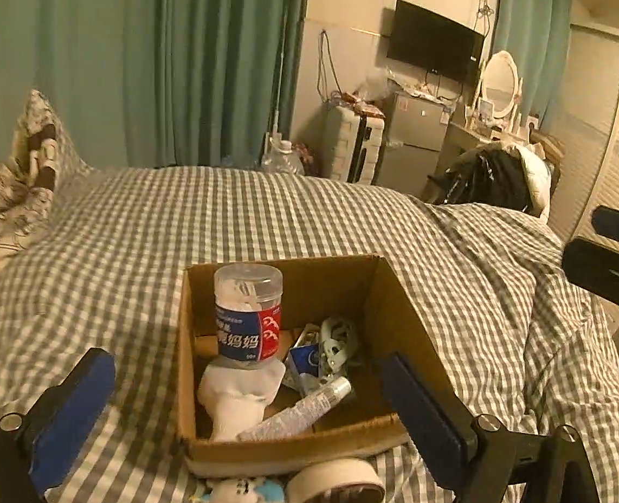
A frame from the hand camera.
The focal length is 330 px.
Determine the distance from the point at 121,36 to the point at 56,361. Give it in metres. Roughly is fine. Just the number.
1.56

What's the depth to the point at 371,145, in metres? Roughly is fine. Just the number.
1.86

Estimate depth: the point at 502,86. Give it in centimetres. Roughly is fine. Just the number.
203

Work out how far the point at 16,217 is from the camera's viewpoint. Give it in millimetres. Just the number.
348

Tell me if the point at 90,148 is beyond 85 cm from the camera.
Yep.

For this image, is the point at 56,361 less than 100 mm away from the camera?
Nope.

